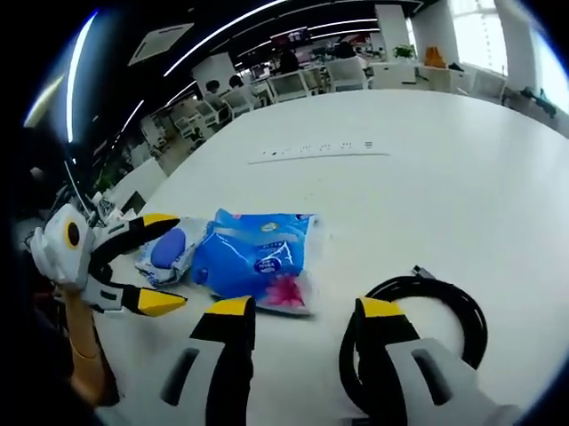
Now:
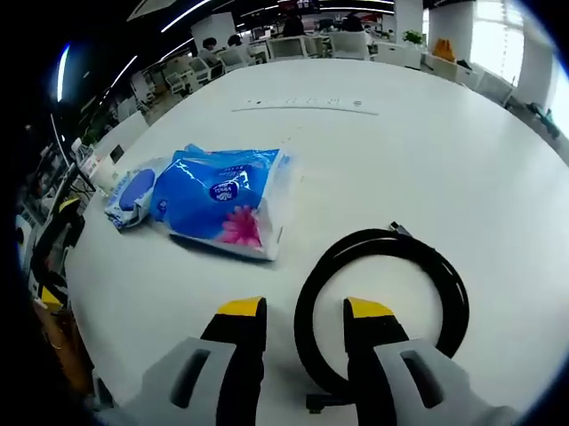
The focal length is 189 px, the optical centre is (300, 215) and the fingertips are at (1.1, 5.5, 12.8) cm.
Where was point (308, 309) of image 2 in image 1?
[349, 351]
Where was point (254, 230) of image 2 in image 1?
[296, 292]
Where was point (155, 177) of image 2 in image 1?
[187, 240]
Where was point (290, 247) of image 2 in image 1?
[327, 301]
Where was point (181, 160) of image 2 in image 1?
[219, 233]
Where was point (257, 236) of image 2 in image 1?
[299, 298]
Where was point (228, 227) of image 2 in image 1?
[272, 292]
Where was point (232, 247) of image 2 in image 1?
[276, 307]
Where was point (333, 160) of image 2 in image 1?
[356, 212]
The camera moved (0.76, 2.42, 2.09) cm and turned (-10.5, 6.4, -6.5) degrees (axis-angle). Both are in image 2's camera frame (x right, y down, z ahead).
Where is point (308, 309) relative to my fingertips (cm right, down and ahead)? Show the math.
Match in image 1: (349, 351)
Lens distortion: too large to triangulate
Estimated depth ≈ 11.4 cm
Right of the camera ≈ 0.5 cm
Down from the camera ≈ 6.2 cm
From the fingertips = (right, down, depth) − fingertips = (0.5, 6.2, 11.4) − (1.1, 5.5, 12.8) = (-0.6, 0.7, -1.4) cm
Is that point where the fingertips would close? yes
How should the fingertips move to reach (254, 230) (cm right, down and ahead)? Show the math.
Match in image 1: (296, 292)
Lens distortion: too large to triangulate
Estimated depth ≈ 13.3 cm
Right of the camera = (x − centre x) × depth ÷ focal length = (254 − 300) × 13.3 ÷ 189 = -3.2 cm
Down from the camera = (y − centre y) × depth ÷ focal length = (230 − 215) × 13.3 ÷ 189 = 1.1 cm
From the fingertips = (right, down, depth) − fingertips = (-3.2, 1.1, 13.3) − (1.1, 5.5, 12.8) = (-4.3, -4.4, 0.5) cm
Is that point where the fingertips would close? no
